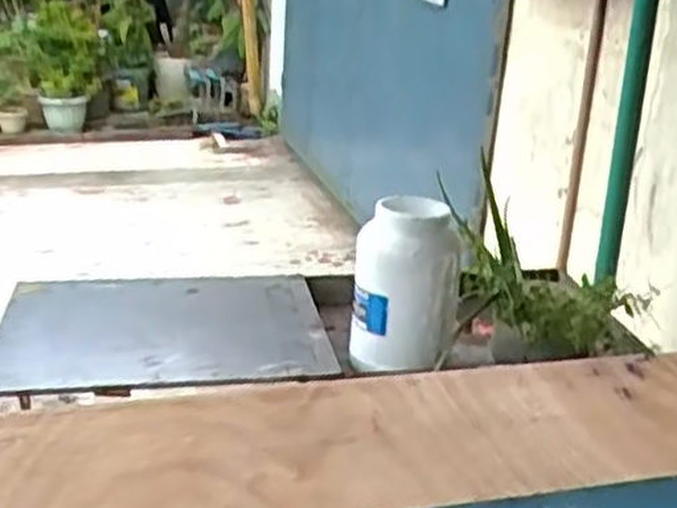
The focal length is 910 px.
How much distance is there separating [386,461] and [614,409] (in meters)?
0.323

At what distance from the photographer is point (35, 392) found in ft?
3.878

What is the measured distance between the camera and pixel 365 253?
1309mm

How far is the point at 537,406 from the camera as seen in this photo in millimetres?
1126

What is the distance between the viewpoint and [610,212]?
6.569 feet

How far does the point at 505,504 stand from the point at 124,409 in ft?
1.459

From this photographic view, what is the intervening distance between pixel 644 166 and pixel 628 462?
1.331 m

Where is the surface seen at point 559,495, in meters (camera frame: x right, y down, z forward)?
(0.228, 0.248, 0.941)

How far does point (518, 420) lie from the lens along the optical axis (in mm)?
1095

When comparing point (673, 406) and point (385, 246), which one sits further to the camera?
point (385, 246)

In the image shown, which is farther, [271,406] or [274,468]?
[271,406]

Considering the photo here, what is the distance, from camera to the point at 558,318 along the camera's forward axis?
1.326 metres

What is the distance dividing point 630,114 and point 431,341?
871mm

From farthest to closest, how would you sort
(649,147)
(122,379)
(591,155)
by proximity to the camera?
(591,155) > (649,147) > (122,379)

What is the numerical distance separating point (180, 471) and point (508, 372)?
18.78 inches

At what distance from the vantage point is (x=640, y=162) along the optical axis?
2.234 m

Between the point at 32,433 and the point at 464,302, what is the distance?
68.9cm

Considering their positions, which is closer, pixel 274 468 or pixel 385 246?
pixel 274 468

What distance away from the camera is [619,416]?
1114 millimetres

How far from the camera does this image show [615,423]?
109.5 cm

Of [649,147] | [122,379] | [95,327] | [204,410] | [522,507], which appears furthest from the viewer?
[649,147]

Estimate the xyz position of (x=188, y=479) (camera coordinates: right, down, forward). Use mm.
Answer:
(-152, 229, 939)

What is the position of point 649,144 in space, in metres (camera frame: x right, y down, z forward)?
(0.763, -0.267, 2.205)
